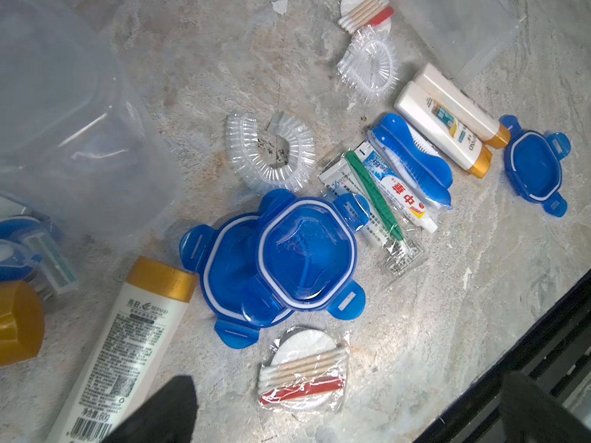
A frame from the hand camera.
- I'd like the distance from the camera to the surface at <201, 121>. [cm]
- 27.2 cm.
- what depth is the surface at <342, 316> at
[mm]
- 257 mm.
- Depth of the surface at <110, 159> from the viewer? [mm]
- 151 mm.
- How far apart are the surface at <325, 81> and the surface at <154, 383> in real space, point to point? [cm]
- 27.4 cm.
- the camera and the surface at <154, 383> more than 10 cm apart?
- Yes.
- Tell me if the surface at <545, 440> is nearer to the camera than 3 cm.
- No.
